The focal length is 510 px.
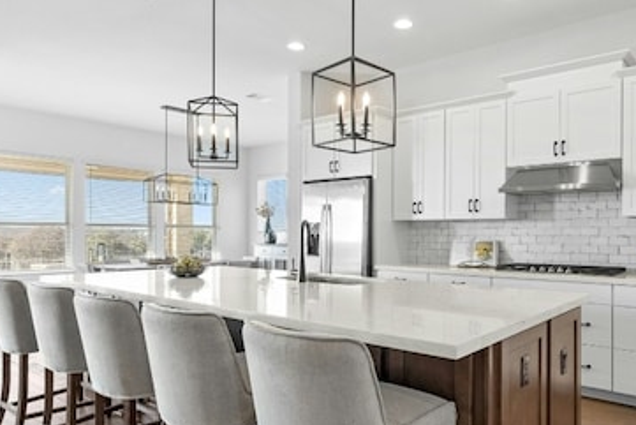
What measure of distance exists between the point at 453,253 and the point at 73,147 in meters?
6.22

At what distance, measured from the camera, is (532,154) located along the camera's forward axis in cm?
407

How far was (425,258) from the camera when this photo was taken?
5.15 metres

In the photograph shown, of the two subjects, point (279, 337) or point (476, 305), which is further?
point (476, 305)

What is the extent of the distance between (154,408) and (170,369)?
171cm

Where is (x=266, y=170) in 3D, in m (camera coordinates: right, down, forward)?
(-0.96, -0.80, 10.24)

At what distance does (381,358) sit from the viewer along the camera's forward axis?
1935 mm

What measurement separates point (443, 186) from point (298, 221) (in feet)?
5.65

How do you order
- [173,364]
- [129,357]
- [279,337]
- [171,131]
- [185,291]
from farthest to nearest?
[171,131]
[185,291]
[129,357]
[173,364]
[279,337]

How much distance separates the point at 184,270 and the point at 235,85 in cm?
361

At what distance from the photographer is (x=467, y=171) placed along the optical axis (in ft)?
14.9

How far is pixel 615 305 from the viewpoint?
10.7 feet

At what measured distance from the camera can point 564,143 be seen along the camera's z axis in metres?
3.89

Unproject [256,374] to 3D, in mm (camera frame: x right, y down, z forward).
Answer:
(-172, 473, 1460)

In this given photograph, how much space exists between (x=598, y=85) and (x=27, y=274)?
24.8ft

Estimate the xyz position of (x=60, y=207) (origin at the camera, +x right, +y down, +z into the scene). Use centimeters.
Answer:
(-381, -4, 807)

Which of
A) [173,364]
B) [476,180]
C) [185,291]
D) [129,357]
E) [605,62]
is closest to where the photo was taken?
[173,364]

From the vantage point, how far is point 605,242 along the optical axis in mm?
3934

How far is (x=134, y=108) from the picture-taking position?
7.53 m

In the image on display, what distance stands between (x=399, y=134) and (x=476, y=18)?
132 centimetres

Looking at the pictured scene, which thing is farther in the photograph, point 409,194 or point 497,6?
point 409,194

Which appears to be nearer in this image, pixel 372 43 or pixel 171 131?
pixel 372 43

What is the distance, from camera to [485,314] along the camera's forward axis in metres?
1.77
